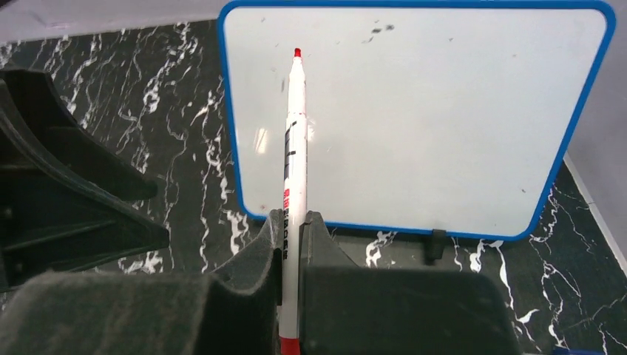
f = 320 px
Q1. Depth reading at the white marker at x=295, y=140?
A1. 5.4 inches

Q2. distance from camera to the spot at pixel x=37, y=217?
A2. 6.5 inches

Q3. Estimate the distance that separates the white marker at x=295, y=140 and the spot at pixel x=37, y=217.
A3. 5.6 inches

Q4. Between the spot at pixel x=144, y=85 and the spot at pixel x=325, y=214, what's the distance?
A4. 14.4 inches

Q5. How far does the spot at pixel x=275, y=279 lie from the point of view of this shot?
A5. 3.1 inches

